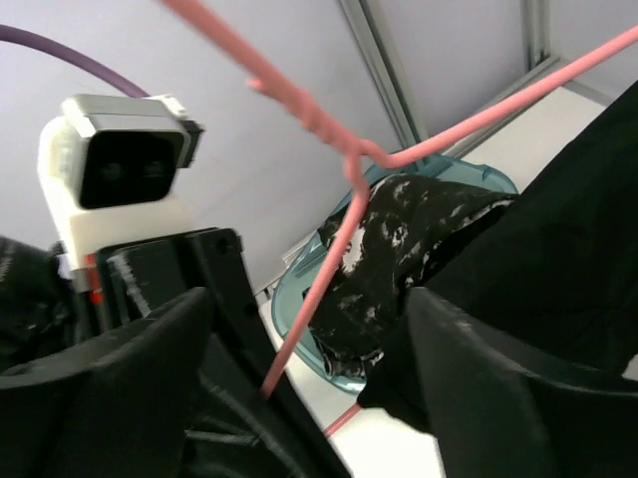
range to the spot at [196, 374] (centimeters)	12.7
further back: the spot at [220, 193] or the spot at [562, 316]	spot at [220, 193]
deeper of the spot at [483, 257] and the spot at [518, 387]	spot at [483, 257]
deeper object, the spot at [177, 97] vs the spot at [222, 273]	spot at [177, 97]
